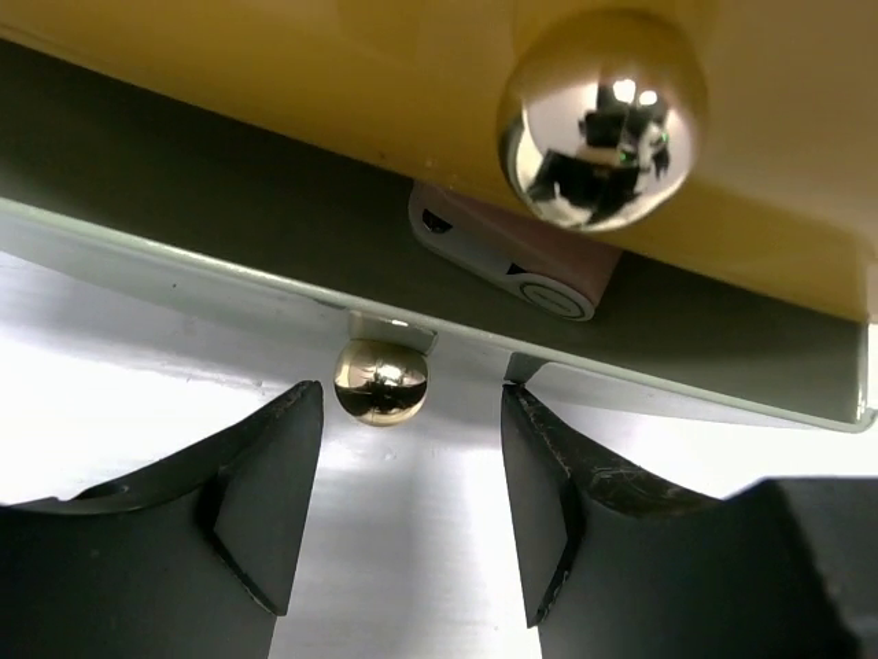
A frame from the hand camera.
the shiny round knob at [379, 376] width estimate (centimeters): 2.3
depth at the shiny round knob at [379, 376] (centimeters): 13.3
